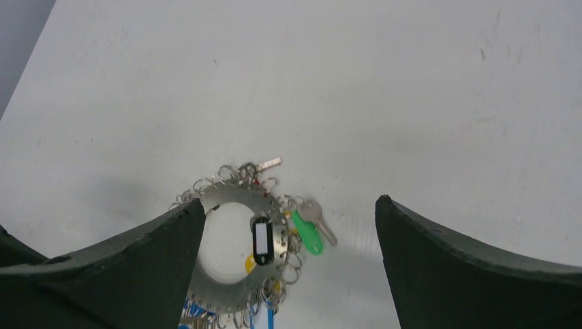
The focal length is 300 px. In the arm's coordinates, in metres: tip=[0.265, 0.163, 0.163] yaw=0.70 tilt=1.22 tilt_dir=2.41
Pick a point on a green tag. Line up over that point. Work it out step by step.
Green tag: at (306, 227)
Spot straight below the gripper: (347, 230)
Error right in the image ≈ -0.037 m
Error up in the image ≈ 0.004 m
Image right, in the arm's axes = (cos(yaw), sin(yaw)) = (cos(0.70), sin(0.70)) = (0.765, 0.644)
Image up, in the arm's axes = (-sin(yaw), cos(yaw)) = (-0.644, 0.765)
Move = error right × image right + error up × image up = -0.037 × (0.765, 0.644) + 0.004 × (-0.644, 0.765) = (-0.031, -0.021) m
Goal = tip + move = (0.265, 0.163) + (-0.031, -0.021) = (0.234, 0.142) m
Distance to move = √((-0.031)² + (-0.021)²) = 0.037 m
Already lined up (within 0.02 m)? 0.037 ≥ 0.02, so no
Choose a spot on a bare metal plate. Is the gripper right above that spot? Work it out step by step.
Bare metal plate: at (215, 294)
Spot straight below the gripper: (347, 230)
Error right in the image ≈ -0.136 m
Error up in the image ≈ -0.059 m
Image right, in the arm's axes = (cos(yaw), sin(yaw)) = (cos(0.70), sin(0.70)) = (0.765, 0.644)
Image up, in the arm's axes = (-sin(yaw), cos(yaw)) = (-0.644, 0.765)
Move = error right × image right + error up × image up = -0.136 × (0.765, 0.644) + (-0.059) × (-0.644, 0.765) = (-0.066, -0.133) m
Goal = tip + move = (0.265, 0.163) + (-0.066, -0.133) = (0.199, 0.030) m
Distance to move = √((-0.066)² + (-0.133)²) = 0.148 m
Lined up (within 0.02 m)? 0.148 ≥ 0.02, so no
